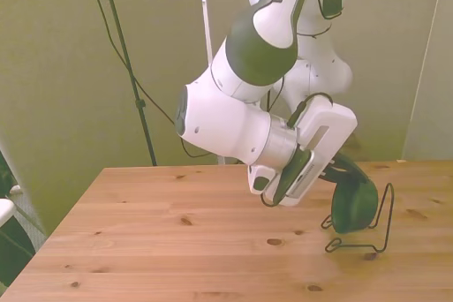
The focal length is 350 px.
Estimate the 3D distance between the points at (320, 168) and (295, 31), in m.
0.214
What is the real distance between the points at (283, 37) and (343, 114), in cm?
14.1
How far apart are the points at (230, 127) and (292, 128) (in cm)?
10.2
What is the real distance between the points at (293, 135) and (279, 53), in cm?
12.4
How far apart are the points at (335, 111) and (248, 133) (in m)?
0.132
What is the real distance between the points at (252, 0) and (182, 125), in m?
0.306
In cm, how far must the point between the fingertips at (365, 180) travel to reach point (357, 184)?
2.1
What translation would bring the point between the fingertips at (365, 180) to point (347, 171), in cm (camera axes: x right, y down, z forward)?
-4.0, -1.4, -3.2
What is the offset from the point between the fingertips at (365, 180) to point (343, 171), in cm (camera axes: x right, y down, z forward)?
-4.6, -1.4, -3.3
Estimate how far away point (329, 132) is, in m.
0.529
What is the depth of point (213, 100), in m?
0.482
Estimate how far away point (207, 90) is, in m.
0.492
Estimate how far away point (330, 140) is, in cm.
54.0
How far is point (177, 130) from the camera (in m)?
0.504
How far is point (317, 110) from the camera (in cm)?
50.7
